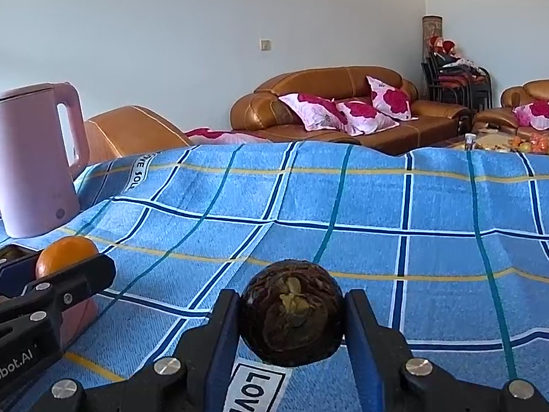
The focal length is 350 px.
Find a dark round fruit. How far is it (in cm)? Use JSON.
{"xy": [292, 312], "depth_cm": 10.4}
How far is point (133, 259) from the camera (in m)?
0.342
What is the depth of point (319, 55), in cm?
299.3
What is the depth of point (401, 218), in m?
0.361
